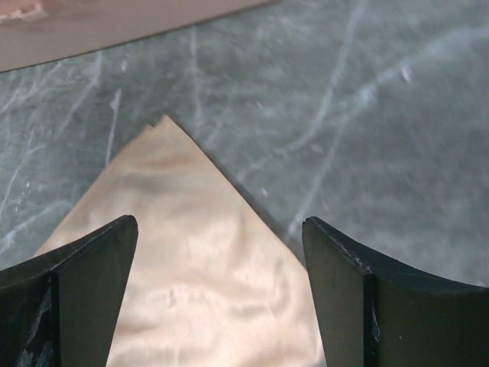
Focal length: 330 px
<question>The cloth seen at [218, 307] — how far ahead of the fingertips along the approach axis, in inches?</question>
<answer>0.6</answer>
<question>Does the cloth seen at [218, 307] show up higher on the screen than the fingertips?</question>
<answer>no</answer>
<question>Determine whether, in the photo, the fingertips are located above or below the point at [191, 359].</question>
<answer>above</answer>
